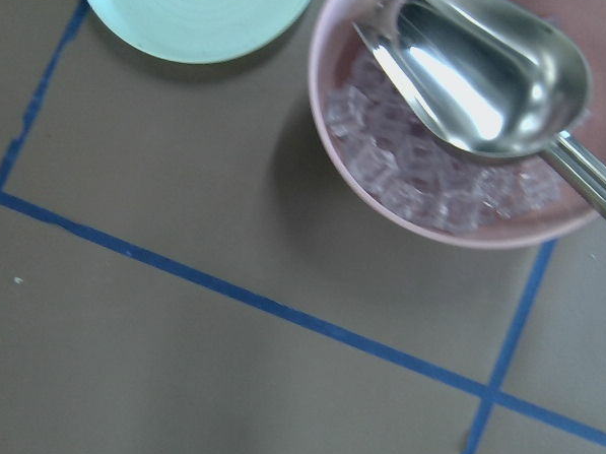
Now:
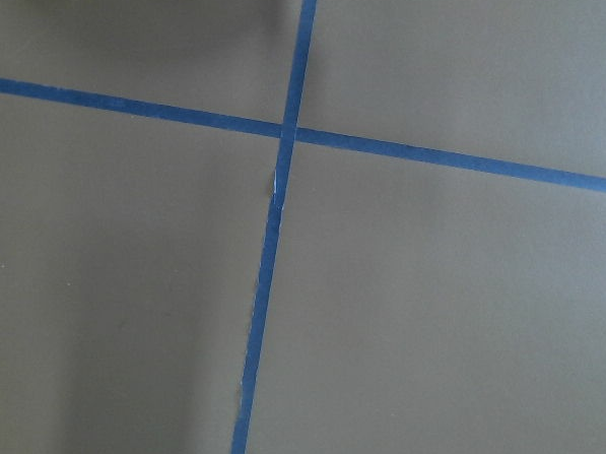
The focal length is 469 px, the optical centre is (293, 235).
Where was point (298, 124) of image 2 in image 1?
[501, 388]
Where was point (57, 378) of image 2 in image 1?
out of view
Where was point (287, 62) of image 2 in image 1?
[503, 328]
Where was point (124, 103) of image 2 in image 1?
[345, 334]
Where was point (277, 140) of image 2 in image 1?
[478, 399]
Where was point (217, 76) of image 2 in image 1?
[435, 327]
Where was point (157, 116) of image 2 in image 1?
[373, 352]
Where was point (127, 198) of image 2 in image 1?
[329, 423]
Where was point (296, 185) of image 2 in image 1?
[487, 446]
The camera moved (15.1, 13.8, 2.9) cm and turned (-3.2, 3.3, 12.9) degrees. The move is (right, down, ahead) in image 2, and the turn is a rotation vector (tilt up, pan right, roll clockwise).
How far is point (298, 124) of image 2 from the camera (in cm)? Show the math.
Match in image 1: (501, 388)
Lens distortion: small
Corrected for the turn = (501, 388) rotated by (3.2, -3.3, -12.9) degrees = (492, 311)
Parallax in x = 492 - 298 = 194 px
Pixels from centre = 492 - 293 = 199 px
Depth = (focal length · move right - pixels from centre · move ahead) / parallax = (469 · 15.1 - 199 · 2.9) / 194 = (7081.9 - 577.1) / 194 = 6504.8 / 194 = 33.5 cm
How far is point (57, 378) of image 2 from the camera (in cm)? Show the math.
Match in image 1: out of view, so can't triangulate
Estimated depth ≈ 32.4 cm
